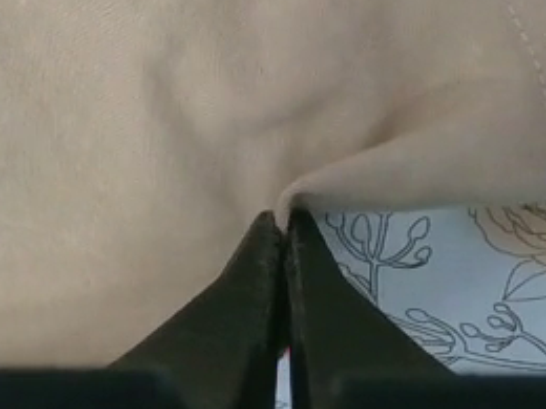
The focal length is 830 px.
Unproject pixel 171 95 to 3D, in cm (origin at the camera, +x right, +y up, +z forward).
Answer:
(-1.8, 1.9, 14.5)

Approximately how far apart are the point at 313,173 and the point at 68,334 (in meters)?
0.06

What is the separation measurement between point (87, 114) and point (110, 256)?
0.03 m

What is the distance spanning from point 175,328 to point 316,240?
1.60 inches

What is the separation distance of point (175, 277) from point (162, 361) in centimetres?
8.1

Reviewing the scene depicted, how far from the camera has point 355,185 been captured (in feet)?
0.48

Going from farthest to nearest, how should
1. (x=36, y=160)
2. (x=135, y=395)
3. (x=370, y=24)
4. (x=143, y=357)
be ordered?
(x=36, y=160) → (x=370, y=24) → (x=143, y=357) → (x=135, y=395)

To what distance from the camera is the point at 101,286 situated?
166 mm

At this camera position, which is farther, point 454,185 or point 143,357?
point 454,185

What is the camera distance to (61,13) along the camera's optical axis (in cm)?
14.1

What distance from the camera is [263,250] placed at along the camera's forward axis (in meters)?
0.12

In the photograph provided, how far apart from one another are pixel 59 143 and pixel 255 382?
3.40 inches

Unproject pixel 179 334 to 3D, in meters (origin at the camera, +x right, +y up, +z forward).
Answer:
(-0.010, -0.014, 0.092)

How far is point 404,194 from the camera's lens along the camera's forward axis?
0.15m

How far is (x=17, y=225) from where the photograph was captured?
0.530 ft

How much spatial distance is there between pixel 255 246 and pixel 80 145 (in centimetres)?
4.5

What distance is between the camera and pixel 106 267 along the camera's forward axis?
16.4 centimetres

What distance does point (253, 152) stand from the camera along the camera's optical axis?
149mm

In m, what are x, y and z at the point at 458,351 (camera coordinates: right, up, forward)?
(0.037, -0.029, 0.167)

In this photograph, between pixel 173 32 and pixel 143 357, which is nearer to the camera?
pixel 143 357

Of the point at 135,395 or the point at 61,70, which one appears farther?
the point at 61,70

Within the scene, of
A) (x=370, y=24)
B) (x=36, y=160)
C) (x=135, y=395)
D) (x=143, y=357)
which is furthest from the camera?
(x=36, y=160)

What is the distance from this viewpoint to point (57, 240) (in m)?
0.16
